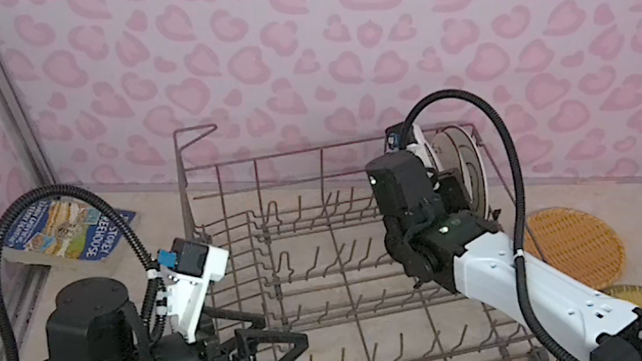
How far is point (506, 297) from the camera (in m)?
0.64
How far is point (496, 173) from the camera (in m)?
1.03
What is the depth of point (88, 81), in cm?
108.9
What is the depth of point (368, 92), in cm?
111.6
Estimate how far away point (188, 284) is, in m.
0.61
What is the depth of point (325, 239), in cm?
110.7
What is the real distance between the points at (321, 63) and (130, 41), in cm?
30.2
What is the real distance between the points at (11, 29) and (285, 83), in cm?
42.6
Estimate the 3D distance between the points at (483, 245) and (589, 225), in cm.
56.3
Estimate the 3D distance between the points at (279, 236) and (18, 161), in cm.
49.0
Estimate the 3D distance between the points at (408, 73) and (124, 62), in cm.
46.0
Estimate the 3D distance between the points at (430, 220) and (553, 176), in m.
0.62
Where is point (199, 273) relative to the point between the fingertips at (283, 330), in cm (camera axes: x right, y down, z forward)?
-7.2, -6.2, -6.9
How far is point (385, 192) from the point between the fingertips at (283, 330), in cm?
19.3
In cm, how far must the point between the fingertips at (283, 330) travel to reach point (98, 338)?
20.3
